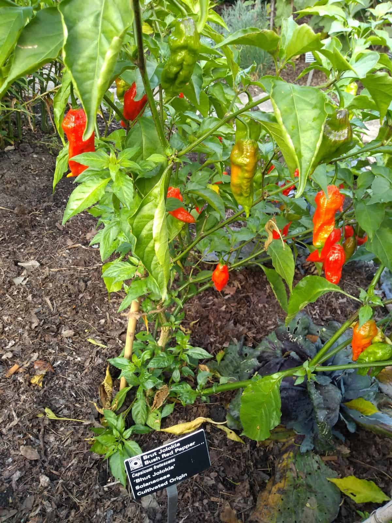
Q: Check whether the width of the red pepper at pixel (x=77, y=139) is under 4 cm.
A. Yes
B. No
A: A
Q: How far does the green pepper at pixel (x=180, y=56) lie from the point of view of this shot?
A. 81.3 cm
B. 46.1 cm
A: B
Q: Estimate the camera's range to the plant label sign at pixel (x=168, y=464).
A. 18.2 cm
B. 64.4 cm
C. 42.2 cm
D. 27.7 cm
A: B
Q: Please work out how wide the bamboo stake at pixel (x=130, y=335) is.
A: 1.1 cm
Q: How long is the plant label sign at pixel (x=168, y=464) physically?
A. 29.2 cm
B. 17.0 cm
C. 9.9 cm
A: C
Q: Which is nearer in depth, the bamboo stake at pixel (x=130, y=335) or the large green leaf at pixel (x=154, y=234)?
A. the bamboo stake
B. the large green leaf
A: B
